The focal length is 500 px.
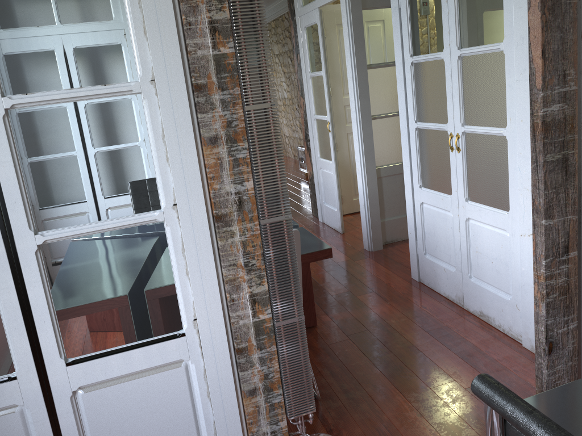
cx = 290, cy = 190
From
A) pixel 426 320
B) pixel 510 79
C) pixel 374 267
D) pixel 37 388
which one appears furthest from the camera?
pixel 374 267

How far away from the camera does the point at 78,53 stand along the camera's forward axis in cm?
156

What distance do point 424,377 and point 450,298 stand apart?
0.91 m

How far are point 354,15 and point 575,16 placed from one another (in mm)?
2305

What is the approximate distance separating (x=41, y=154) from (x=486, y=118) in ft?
7.18

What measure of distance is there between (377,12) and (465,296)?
2.43 m

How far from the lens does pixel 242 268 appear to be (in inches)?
70.8

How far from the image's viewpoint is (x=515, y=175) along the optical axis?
8.43 ft

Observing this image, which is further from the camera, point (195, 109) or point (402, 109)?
point (402, 109)

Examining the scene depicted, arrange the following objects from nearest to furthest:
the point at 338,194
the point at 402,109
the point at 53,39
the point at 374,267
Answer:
1. the point at 53,39
2. the point at 402,109
3. the point at 374,267
4. the point at 338,194

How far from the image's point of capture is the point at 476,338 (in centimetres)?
288

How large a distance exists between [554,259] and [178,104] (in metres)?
1.66

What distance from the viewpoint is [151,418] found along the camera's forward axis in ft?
5.97

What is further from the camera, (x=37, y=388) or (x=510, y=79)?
(x=510, y=79)

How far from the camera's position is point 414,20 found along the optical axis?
321 centimetres

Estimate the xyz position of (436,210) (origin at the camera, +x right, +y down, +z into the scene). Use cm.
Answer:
(97, 14, 336)

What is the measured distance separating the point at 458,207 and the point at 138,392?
213 centimetres

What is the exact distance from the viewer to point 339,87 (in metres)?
5.45

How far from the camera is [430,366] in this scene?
2663mm

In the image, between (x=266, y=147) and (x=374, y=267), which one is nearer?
(x=266, y=147)

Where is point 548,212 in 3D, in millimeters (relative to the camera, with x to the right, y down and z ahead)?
(1058, 91, 2070)

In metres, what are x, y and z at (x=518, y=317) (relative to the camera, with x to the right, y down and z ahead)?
(1.24, 0.70, 2.75)

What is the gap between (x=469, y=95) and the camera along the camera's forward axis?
112 inches
